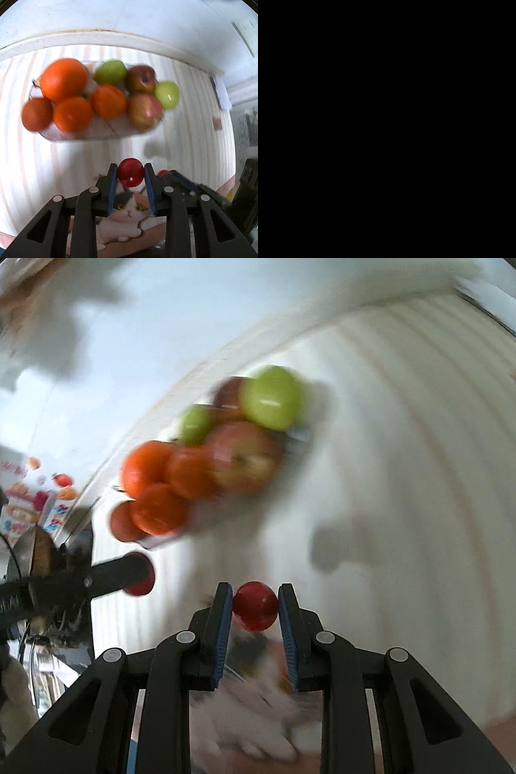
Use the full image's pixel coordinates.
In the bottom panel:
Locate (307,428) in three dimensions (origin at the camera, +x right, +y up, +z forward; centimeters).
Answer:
(5.1, 8.8, 23.3)

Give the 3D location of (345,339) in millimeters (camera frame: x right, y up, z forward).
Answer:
(113, 229, 240)

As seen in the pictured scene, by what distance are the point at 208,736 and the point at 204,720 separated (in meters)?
0.022

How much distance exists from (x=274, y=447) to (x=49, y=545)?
1.877 feet

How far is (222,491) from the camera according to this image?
265 mm

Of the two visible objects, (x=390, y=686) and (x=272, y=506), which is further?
(x=272, y=506)

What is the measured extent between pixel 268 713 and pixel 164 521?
218mm

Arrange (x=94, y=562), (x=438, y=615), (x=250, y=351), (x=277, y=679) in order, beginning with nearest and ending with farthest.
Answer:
1. (x=438, y=615)
2. (x=277, y=679)
3. (x=250, y=351)
4. (x=94, y=562)

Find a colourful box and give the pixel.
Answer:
[38,504]

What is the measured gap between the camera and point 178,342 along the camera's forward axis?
0.276 m

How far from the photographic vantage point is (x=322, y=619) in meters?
0.174

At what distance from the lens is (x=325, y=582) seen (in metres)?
0.182

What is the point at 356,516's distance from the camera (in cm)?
18.3

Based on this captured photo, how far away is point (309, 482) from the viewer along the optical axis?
216mm

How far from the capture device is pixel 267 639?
194 mm

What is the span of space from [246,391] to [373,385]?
0.130m

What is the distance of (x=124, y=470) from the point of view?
27.1 centimetres

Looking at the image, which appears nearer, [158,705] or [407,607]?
[158,705]
